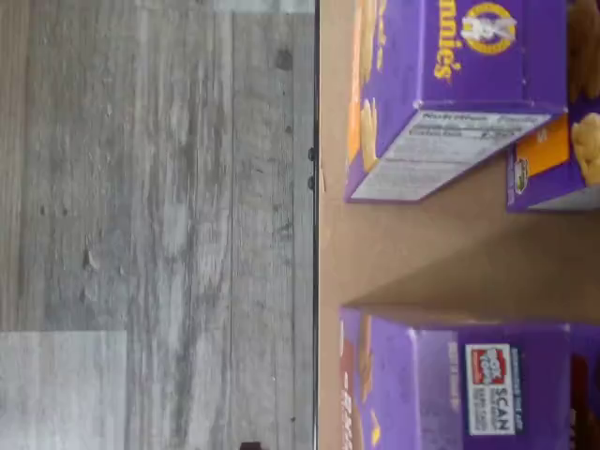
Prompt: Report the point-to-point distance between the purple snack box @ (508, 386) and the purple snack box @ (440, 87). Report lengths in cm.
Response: Approx. 8.9 centimetres.

